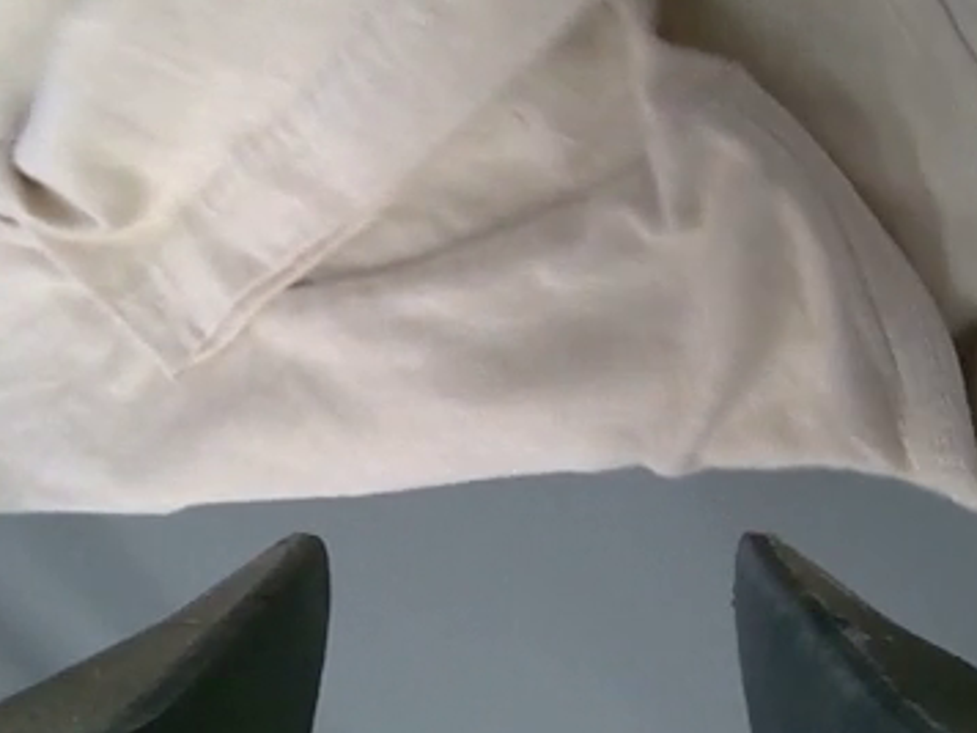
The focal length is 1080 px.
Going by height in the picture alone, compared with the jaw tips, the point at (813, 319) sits higher.
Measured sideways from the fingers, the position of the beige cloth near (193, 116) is 7 cm to the left.
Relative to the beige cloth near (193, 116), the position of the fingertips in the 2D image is lower.
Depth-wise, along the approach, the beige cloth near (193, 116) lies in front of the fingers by 10 cm.
